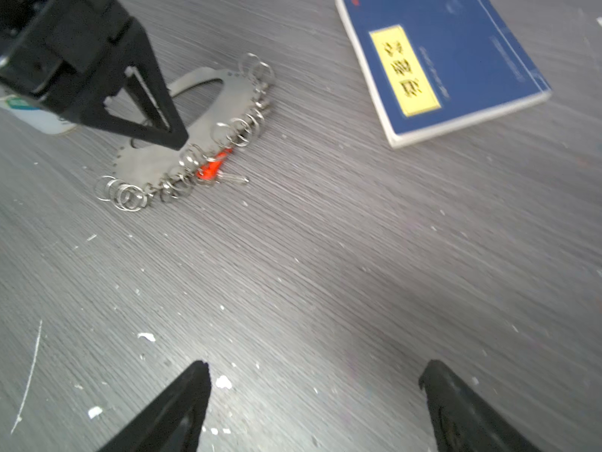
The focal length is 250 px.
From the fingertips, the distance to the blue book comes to 9.5 inches.
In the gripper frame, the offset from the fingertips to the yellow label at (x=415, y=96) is 3.3 inches right, 3.3 inches up and 6.8 inches forward.
